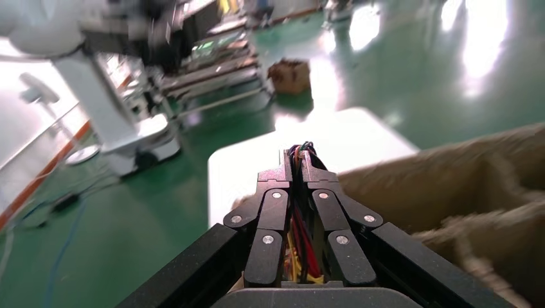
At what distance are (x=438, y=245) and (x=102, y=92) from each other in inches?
96.56

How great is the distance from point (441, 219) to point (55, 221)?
2.821 m

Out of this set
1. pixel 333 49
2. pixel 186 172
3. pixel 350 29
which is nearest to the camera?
pixel 186 172

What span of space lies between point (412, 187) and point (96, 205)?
8.616 ft

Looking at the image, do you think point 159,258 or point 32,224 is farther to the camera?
point 32,224

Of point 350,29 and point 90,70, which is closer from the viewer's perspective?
point 90,70

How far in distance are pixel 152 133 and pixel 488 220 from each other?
8.124 feet

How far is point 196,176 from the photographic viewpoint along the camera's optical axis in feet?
7.612

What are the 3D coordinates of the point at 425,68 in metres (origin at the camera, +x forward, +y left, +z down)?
(2.948, -1.595, -0.945)

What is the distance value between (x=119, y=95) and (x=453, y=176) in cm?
249.6

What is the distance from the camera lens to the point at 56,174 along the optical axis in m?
2.977

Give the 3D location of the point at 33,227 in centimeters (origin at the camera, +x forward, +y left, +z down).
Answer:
(228.7, 198.4, 57.9)

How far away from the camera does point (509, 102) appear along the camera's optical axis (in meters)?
2.139

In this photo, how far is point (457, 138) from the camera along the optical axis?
1.953 m

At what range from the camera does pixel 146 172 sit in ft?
8.406

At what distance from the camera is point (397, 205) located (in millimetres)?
339

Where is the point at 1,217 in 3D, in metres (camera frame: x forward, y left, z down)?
(2.421, 2.375, 0.522)

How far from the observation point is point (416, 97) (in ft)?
8.268

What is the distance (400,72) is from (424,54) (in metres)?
0.534

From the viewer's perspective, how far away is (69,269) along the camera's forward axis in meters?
1.806

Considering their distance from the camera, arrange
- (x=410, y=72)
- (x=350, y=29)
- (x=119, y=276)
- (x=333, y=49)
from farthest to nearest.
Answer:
1. (x=350, y=29)
2. (x=333, y=49)
3. (x=410, y=72)
4. (x=119, y=276)

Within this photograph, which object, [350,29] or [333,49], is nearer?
[333,49]

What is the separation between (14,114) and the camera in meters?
2.829
